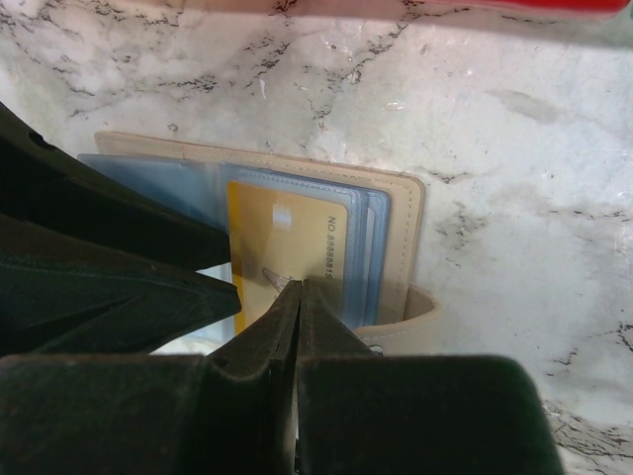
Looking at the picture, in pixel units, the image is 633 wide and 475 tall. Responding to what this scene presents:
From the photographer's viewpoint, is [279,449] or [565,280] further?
[565,280]

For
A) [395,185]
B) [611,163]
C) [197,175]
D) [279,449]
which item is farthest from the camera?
[197,175]

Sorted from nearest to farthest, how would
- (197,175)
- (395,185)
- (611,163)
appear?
(611,163)
(395,185)
(197,175)

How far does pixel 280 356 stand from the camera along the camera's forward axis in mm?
78

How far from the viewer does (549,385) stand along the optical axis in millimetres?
134

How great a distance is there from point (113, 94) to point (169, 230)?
7.7cm

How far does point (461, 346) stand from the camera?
144mm

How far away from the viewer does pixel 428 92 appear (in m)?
0.118

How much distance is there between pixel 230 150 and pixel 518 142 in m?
0.106

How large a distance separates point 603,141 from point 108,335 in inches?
6.42

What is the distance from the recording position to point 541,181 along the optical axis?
0.113 m

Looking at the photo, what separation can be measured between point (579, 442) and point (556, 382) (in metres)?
0.026

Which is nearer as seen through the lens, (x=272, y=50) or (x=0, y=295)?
(x=0, y=295)

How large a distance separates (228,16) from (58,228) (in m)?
0.099

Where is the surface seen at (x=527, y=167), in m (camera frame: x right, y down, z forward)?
(0.061, -0.021, 0.114)

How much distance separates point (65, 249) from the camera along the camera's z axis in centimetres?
11.1

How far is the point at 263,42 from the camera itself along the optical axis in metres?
0.137

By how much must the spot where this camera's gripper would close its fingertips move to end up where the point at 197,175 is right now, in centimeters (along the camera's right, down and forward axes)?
(-4.5, -4.6, 1.3)

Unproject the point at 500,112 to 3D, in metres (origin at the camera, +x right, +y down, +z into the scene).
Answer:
(0.053, -0.037, 0.112)

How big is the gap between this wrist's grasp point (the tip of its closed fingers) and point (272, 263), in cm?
1.8

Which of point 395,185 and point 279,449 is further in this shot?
point 395,185

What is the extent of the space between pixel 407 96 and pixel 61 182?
12.0cm

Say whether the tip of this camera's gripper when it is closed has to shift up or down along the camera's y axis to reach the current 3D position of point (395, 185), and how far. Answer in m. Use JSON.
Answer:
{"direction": "up", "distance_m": 0.038}

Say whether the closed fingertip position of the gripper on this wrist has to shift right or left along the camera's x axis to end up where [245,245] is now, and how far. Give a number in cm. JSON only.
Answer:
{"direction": "left", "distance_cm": 2.4}

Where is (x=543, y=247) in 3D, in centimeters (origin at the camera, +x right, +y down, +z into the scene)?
(6.9, 0.3, 11.9)

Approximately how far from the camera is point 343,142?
0.448ft

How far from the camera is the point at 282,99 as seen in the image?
0.141 m
